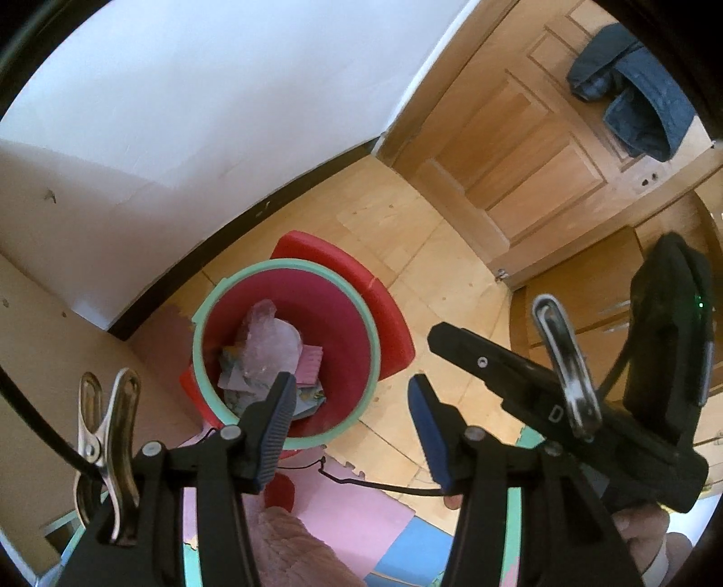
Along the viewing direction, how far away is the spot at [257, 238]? 35.4 inches from the camera.
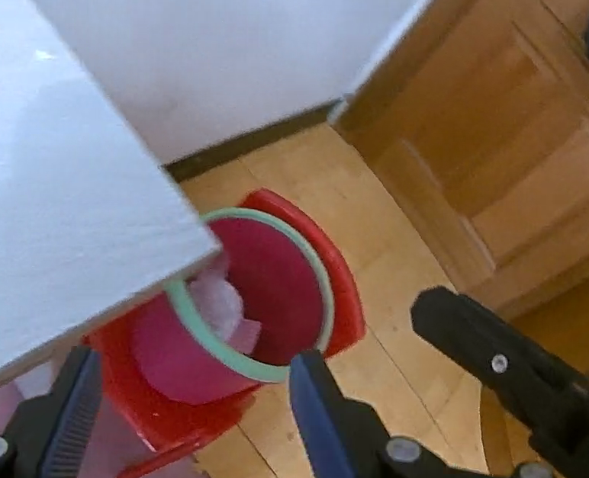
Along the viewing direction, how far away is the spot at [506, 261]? 58.2 inches from the camera.
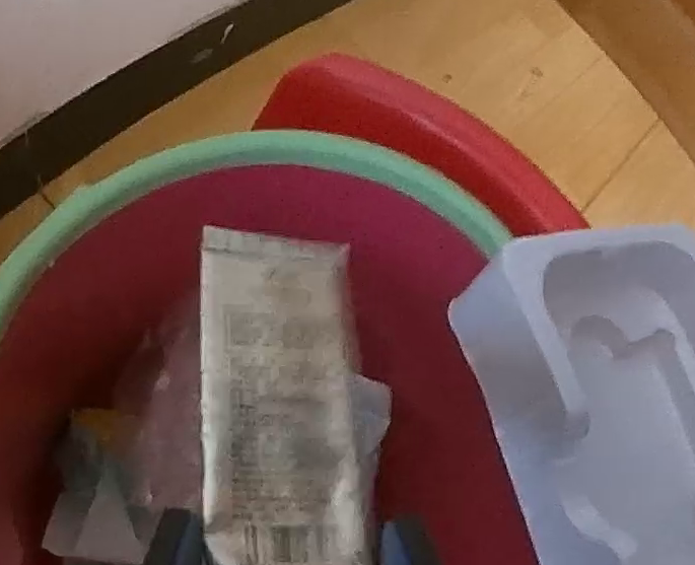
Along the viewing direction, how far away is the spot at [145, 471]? 11.6 inches from the camera.
